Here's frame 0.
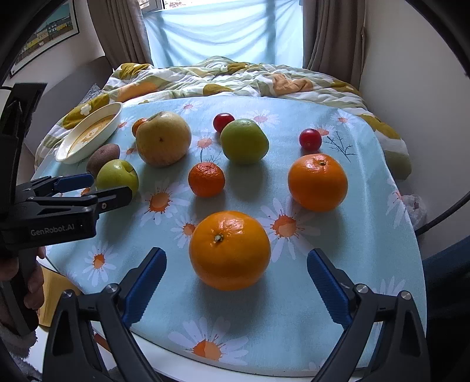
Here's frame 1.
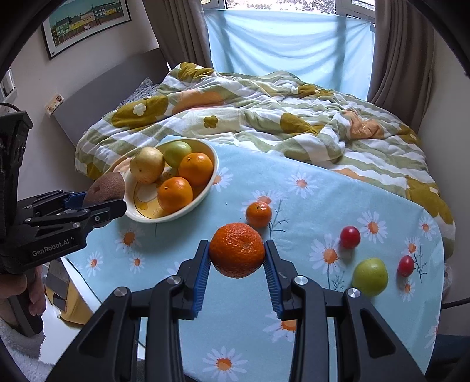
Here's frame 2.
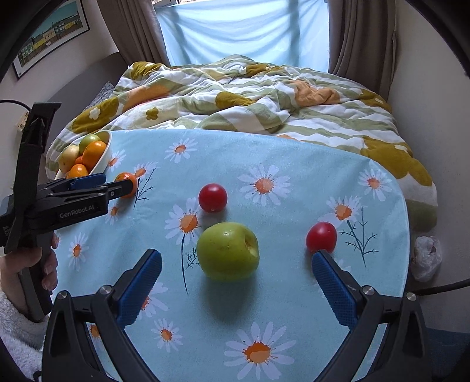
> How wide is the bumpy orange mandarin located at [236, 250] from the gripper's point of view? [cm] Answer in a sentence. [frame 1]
A gripper closing on the bumpy orange mandarin located at [236, 250] needs an opening of about 3.4 centimetres.
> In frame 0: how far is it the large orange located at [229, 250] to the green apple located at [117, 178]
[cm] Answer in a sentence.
Between the large orange located at [229, 250] and the green apple located at [117, 178], the distance is 14.2 centimetres.
